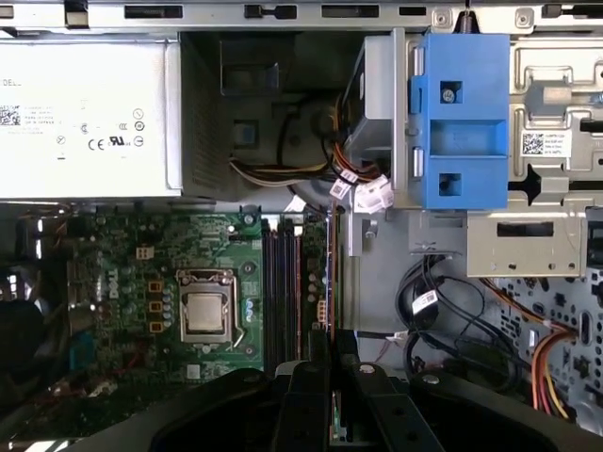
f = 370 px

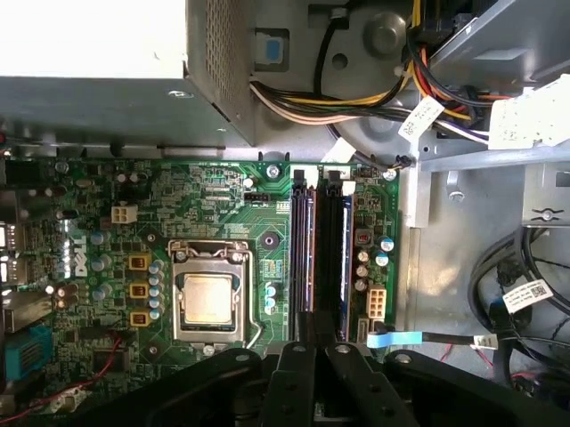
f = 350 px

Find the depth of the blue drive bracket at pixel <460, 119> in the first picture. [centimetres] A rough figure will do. Depth: 17 centimeters.
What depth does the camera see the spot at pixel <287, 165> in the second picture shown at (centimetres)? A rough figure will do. Close to 22 centimeters.
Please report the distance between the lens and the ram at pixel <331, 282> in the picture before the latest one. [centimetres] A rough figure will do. 33 centimeters.
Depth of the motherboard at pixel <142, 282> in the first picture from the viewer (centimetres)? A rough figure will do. Roughly 33 centimeters.
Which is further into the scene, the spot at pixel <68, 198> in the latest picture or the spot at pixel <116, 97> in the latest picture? Probably the spot at pixel <68, 198> in the latest picture.
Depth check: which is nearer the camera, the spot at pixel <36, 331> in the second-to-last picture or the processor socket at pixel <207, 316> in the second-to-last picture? The nearer one is the spot at pixel <36, 331> in the second-to-last picture.
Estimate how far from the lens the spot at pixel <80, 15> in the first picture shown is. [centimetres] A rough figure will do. It's roughly 17 centimeters from the lens.
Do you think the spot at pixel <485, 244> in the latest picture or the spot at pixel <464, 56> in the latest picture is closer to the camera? Pretty sure it's the spot at pixel <464, 56> in the latest picture.
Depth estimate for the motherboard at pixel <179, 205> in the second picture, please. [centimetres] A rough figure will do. The depth is 22 centimeters.
